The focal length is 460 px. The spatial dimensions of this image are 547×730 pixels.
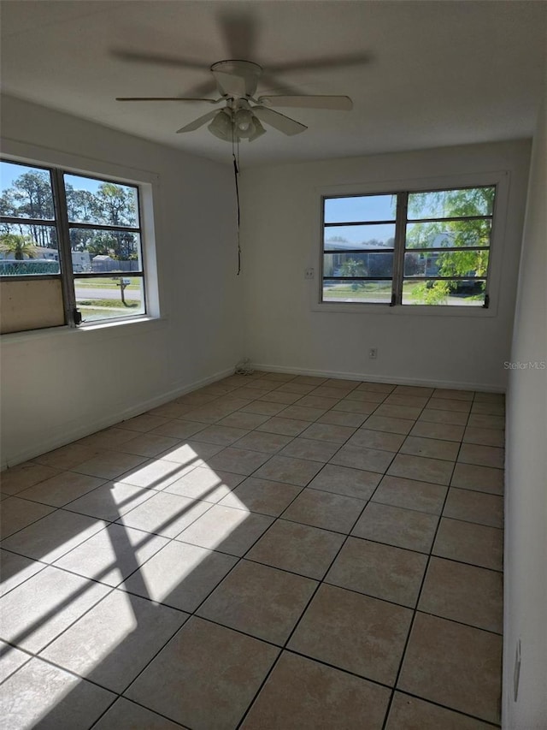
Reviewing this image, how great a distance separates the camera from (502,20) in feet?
6.68

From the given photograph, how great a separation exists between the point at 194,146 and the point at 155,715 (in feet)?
13.6

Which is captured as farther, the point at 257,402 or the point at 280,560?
the point at 257,402

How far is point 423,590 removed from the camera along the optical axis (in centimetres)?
192

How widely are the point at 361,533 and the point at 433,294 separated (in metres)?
3.13

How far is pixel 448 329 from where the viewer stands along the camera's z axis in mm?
4715

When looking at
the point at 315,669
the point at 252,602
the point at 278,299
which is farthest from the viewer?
the point at 278,299

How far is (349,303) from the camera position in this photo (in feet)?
16.8

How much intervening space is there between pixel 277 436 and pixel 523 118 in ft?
9.87

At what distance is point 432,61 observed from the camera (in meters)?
2.44

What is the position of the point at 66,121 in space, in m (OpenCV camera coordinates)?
(-1.46, -1.71, 3.25)

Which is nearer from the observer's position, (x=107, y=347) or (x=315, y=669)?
(x=315, y=669)

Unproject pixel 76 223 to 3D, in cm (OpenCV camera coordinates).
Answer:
(-149, -107, 350)

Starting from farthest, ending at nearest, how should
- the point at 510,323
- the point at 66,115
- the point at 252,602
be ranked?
the point at 510,323 → the point at 66,115 → the point at 252,602

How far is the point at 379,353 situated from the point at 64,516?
358cm

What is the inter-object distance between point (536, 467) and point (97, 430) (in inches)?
131

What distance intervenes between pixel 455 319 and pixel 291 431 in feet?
7.15

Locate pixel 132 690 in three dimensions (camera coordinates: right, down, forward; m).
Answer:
(-0.46, 1.05, 1.50)

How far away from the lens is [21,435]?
316cm

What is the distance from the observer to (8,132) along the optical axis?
290cm

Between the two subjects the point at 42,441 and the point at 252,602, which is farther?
the point at 42,441

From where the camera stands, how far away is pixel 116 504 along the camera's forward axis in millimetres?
2617

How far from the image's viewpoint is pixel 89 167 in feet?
11.3
